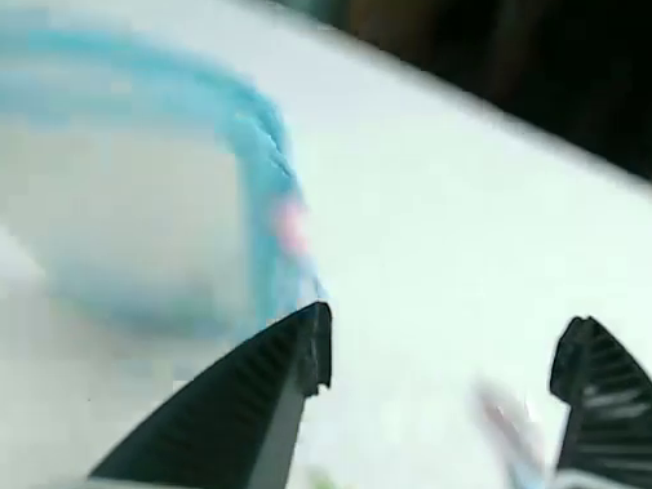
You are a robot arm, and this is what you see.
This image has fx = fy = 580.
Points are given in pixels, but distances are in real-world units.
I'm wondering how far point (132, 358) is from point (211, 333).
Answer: 45 millimetres.
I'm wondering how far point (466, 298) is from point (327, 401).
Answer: 117 millimetres.
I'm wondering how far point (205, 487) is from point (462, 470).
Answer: 261 millimetres.
